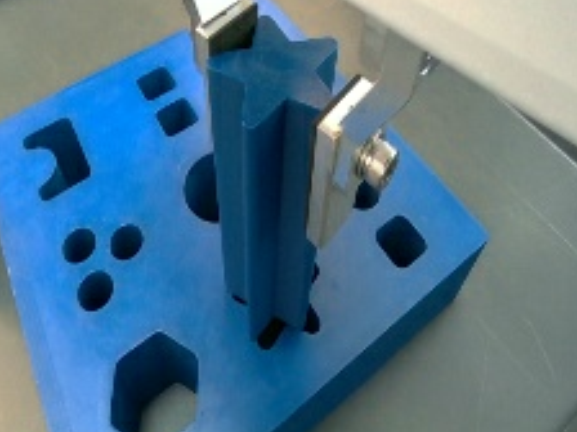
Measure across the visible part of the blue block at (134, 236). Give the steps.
Actual span: about 23.8 cm
Endpoints: (22, 111), (307, 429)
Span in the image = sqrt((307 - 22)^2 + (429 - 111)^2) = 427 px
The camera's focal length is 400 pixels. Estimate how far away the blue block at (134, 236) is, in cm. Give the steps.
Depth = focal length * actual span / span in the image = 400 * 23.8 / 427 = 22.3 cm
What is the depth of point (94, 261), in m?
0.214
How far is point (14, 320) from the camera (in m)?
0.259
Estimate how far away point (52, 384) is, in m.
0.185
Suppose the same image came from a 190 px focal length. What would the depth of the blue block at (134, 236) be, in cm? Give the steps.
Depth = focal length * actual span / span in the image = 190 * 23.8 / 427 = 10.6 cm
